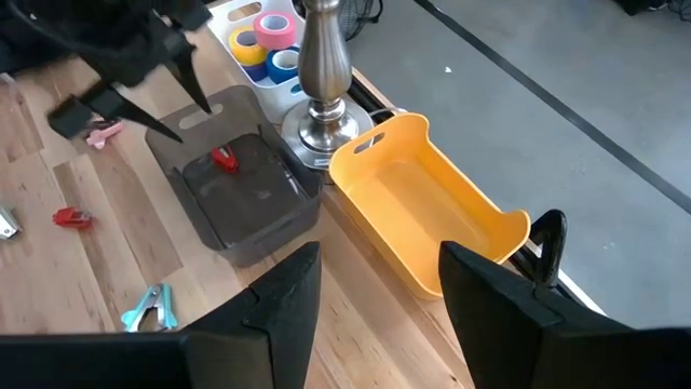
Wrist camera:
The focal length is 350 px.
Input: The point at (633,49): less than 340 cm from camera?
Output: Yep.
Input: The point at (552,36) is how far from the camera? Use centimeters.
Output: The point at (552,36) sits about 202.3 cm away.
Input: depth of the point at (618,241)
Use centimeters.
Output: Its depth is about 139.5 cm.
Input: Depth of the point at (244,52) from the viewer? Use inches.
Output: It's 20.4 in away.
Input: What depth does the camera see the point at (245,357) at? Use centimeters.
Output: It's roughly 5.0 cm from the lens.
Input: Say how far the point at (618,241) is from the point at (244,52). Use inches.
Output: That's roughly 61.5 in.
